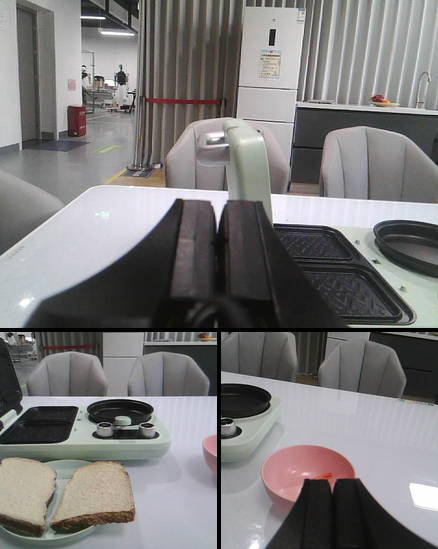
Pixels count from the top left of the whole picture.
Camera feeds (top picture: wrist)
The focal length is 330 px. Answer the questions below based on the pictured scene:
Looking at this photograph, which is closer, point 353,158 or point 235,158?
point 235,158

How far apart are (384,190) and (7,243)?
129.2 cm

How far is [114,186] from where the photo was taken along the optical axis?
922 millimetres

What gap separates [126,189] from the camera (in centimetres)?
89.8

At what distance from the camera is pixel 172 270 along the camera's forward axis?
7.7 centimetres

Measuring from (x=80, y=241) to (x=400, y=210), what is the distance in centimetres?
76.0

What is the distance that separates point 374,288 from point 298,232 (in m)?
0.168

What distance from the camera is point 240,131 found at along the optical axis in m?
0.371

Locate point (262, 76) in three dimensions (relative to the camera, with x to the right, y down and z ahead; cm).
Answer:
(42.3, -70.1, 326.7)

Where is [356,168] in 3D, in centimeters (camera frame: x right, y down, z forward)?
(56.0, 7.7, 137.5)

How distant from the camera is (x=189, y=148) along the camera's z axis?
1342 millimetres

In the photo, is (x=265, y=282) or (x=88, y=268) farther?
(x=88, y=268)

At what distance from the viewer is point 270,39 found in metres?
3.197

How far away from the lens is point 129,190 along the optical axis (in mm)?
893

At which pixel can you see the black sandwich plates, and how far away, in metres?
(342,274), 0.436 metres

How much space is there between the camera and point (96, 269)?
521mm

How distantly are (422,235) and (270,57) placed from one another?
9.368 ft

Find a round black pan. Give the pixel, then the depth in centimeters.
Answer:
(408, 243), 54.4 centimeters
